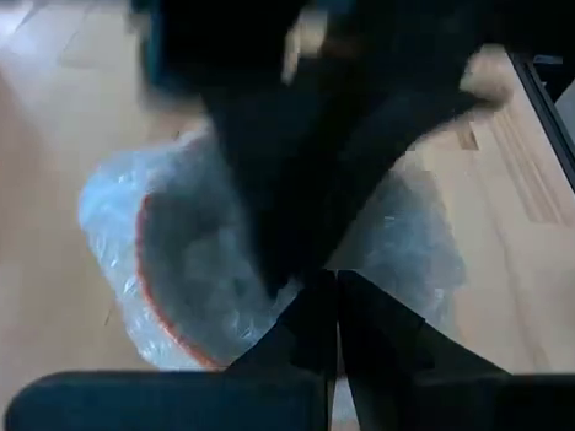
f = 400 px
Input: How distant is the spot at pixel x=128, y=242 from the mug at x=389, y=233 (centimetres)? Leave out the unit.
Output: Not visible.
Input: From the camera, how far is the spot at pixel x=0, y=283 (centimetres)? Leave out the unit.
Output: 21.1
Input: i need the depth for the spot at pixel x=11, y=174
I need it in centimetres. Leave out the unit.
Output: 24.8
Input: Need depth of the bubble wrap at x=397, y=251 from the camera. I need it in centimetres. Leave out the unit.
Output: 13.0
